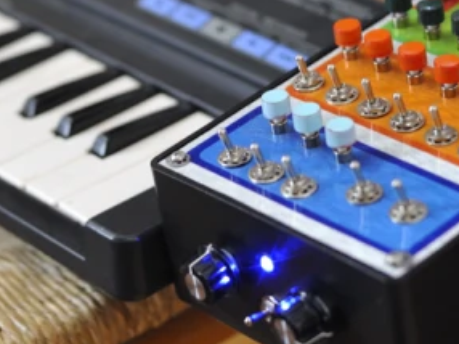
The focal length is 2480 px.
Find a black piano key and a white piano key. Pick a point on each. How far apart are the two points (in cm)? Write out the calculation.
Black piano key: at (137, 131), depth ~ 108.9 cm
White piano key: at (29, 129), depth ~ 110.4 cm
Offset across the image ~ 4.8 cm
Depth offset = 110.4 - 108.9 = 1.5 cm
Distance = sqrt(offset across the image**2 + depth offset**2) = sqrt(4.8**2 + 1.5**2) = 5.0 cm
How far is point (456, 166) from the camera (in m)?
0.95
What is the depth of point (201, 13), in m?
1.17
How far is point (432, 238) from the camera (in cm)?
91.9
